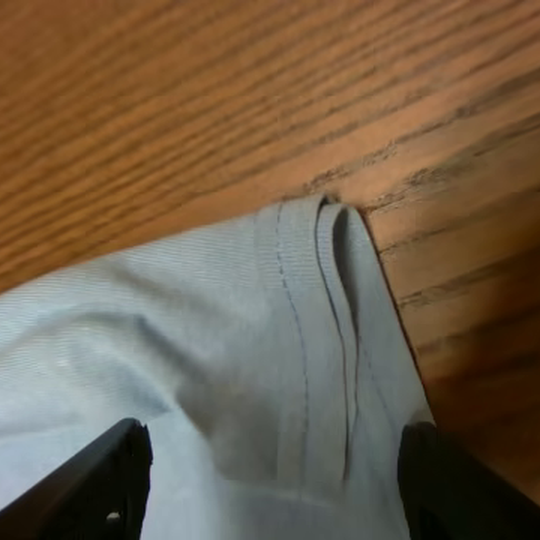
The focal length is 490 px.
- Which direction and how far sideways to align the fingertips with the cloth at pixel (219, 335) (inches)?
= left: 0.5
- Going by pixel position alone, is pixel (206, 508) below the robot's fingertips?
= yes
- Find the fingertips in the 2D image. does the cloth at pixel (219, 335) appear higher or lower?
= higher
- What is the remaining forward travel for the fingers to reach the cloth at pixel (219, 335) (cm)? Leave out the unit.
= 3.1
